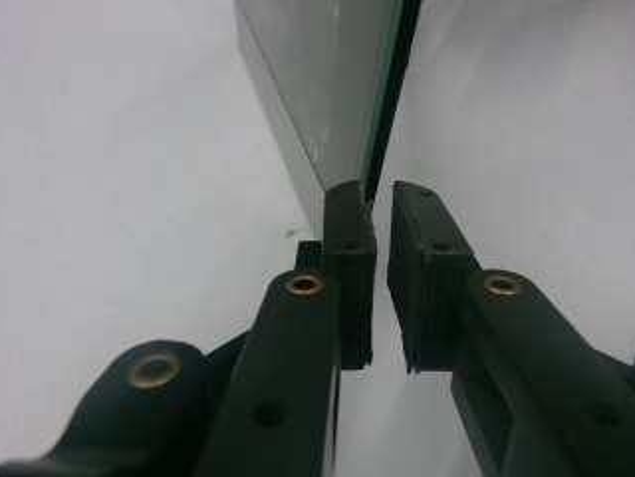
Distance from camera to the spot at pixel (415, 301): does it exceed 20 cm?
Nope
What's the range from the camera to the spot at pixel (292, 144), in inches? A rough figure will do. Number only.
8
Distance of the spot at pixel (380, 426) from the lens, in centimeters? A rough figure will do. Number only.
13
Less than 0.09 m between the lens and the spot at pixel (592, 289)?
Nope
